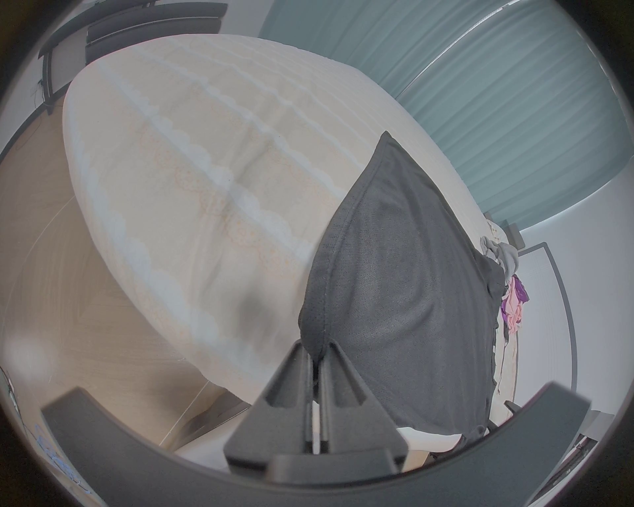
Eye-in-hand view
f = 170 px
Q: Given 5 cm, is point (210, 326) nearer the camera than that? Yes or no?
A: No.
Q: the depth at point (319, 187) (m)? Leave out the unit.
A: 0.152
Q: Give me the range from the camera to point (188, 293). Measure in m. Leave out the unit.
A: 0.081
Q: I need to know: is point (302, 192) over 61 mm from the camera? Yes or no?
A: Yes.
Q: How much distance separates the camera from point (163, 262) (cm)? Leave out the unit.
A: 7.8
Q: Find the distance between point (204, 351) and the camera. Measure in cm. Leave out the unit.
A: 8.0
